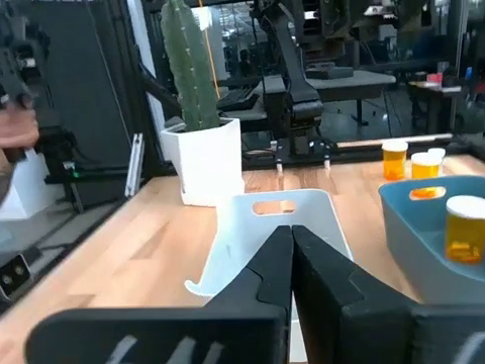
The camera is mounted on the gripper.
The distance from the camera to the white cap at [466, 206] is 359 millimeters.
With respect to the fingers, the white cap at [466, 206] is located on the right.
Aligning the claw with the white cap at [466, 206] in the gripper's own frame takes 209 millimeters to the right and 95 millimeters down.
